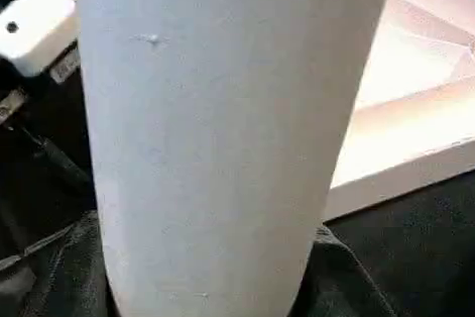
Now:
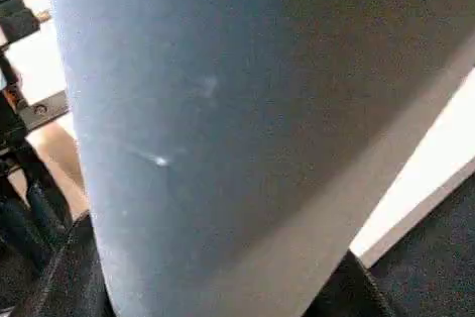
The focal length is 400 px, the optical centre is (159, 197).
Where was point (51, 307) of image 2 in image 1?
on the gripper
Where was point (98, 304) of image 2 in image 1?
on the gripper
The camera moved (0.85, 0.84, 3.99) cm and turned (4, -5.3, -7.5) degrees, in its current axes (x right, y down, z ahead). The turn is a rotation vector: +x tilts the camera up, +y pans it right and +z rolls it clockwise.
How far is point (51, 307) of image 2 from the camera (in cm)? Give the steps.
Match in image 1: it moves with the camera, so can't triangulate
Depth ~ 6.8 cm
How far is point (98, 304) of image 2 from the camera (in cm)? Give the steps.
Match in image 1: it moves with the camera, so can't triangulate
Depth ~ 7.2 cm
